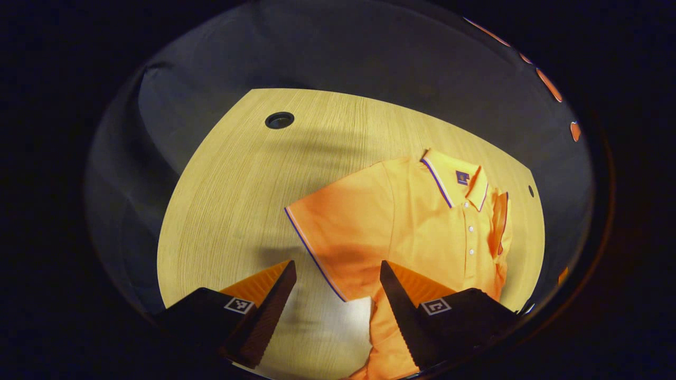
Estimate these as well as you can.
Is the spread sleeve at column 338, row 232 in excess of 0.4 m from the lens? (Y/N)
N
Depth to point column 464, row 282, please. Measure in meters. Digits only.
0.183
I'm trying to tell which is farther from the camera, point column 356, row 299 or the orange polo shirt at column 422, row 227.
orange polo shirt at column 422, row 227
